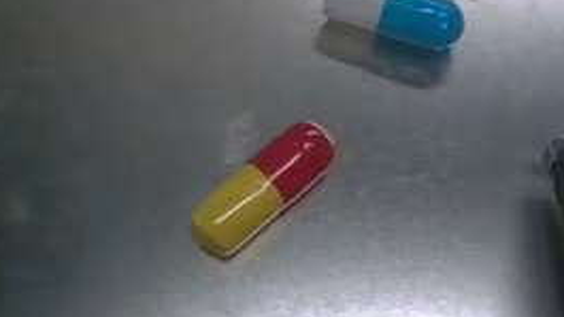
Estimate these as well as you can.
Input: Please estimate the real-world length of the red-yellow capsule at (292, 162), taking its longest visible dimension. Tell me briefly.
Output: 2.1 centimetres.
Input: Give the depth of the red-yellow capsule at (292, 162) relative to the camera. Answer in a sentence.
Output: That's 10.4 centimetres.
